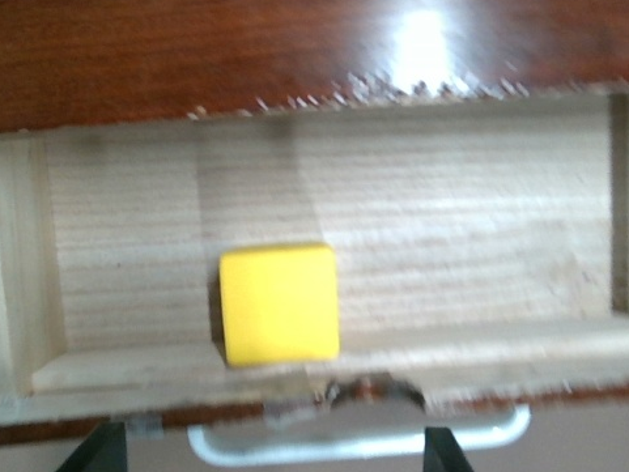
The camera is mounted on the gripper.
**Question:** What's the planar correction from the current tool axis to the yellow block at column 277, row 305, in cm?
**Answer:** left 0.4 and up 3.2

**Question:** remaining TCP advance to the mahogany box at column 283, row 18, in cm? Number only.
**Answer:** 2.5

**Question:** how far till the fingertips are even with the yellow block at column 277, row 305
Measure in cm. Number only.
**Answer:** 5.8

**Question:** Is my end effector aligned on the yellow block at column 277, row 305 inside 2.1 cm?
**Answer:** nope

